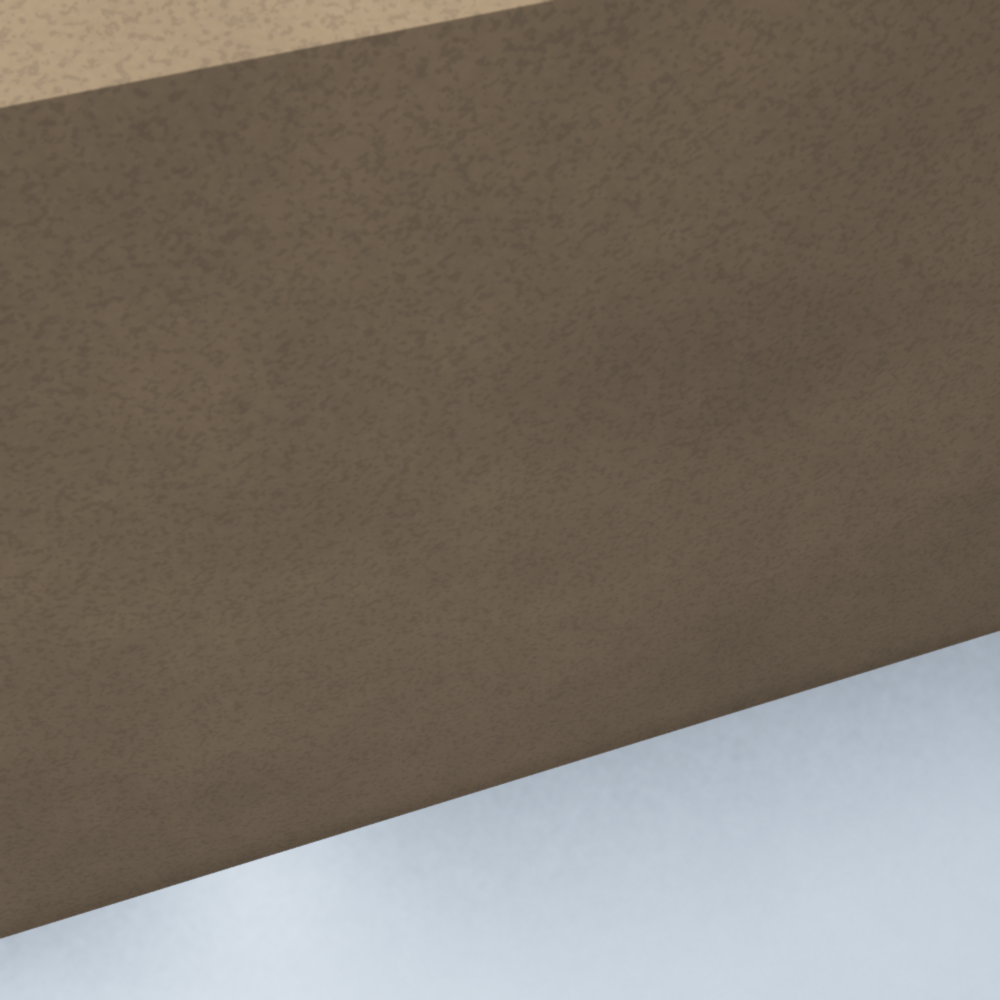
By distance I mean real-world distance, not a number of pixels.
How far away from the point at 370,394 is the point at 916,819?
0.509ft

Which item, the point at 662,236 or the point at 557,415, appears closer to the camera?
the point at 662,236

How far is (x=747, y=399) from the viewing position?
173mm

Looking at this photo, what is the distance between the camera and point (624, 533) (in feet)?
0.628

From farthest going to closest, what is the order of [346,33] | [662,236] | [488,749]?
[488,749], [662,236], [346,33]

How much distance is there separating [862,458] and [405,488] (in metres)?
0.068

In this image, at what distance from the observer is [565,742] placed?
250 millimetres

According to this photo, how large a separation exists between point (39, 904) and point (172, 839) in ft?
0.084

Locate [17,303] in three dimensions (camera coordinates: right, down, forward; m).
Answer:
(-0.040, -0.016, 0.120)

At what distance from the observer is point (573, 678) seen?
22.7 cm

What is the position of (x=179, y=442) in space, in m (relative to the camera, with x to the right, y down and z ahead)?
(-0.032, -0.006, 0.143)

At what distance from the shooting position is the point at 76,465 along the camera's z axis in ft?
0.463

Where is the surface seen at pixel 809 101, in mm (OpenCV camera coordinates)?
(28, -36, 132)

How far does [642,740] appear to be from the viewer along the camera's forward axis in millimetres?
262

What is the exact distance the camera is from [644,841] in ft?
0.828

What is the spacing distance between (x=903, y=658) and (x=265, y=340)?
0.174 metres

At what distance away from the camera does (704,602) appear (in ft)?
0.719

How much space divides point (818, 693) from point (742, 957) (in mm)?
52

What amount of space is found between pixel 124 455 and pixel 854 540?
4.68 inches

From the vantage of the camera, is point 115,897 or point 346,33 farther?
point 115,897

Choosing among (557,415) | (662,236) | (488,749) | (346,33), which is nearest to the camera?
(346,33)

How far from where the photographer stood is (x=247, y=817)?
0.757 feet
